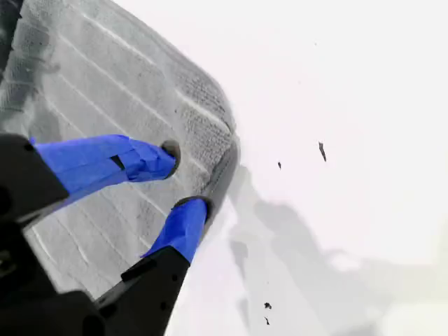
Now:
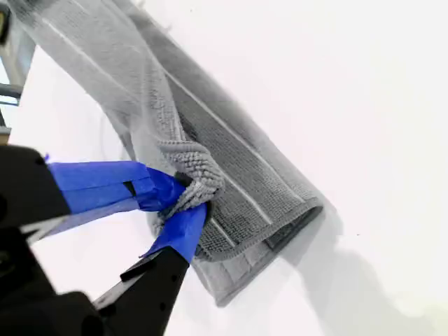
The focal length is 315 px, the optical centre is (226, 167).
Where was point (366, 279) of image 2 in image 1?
out of view
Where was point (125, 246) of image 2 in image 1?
out of view
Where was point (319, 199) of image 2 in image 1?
hidden
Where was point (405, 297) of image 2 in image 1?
out of view
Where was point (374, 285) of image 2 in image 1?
out of view
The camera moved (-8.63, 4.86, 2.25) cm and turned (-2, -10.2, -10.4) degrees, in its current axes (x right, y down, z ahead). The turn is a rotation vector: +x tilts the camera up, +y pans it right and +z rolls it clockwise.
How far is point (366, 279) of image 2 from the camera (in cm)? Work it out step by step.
Same point in image 1: out of view, so can't triangulate
Estimated depth ≈ 19.0 cm
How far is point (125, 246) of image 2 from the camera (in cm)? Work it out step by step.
Same point in image 1: out of view, so can't triangulate
Estimated depth ≈ 35.7 cm
